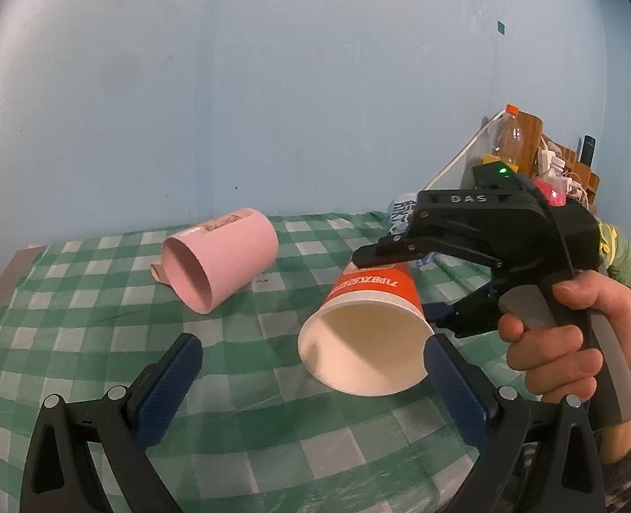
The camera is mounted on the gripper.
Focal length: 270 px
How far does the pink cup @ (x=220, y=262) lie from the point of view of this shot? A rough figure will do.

205 mm.

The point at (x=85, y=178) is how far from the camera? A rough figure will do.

262 mm.

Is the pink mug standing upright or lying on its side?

Lying on its side

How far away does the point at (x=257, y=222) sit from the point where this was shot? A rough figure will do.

248 mm.

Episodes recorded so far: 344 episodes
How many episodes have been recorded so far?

344 episodes

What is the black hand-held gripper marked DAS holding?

An orange and white paper cup

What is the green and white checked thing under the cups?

It is a tablecloth covering the table.

